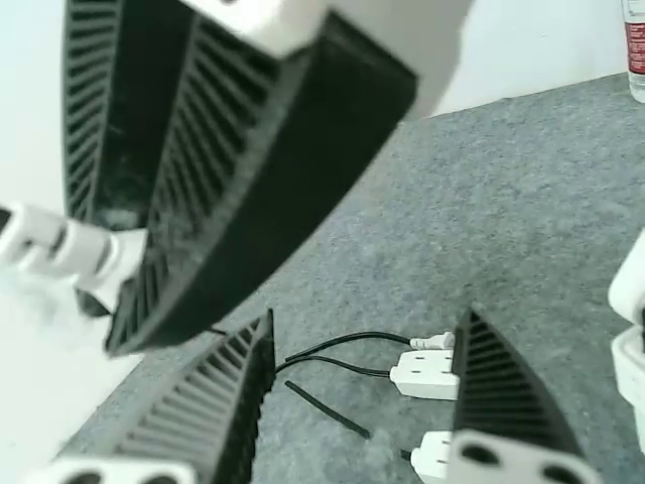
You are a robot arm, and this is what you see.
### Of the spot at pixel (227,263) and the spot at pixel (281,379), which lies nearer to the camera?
The spot at pixel (227,263).

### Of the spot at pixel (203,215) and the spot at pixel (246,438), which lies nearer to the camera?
The spot at pixel (203,215).

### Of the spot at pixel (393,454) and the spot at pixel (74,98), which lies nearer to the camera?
The spot at pixel (74,98).

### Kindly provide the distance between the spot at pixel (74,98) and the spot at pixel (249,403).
7.0 centimetres.

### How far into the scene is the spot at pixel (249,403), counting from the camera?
9.7 centimetres.

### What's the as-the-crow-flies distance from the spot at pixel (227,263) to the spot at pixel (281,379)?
35.6 centimetres.

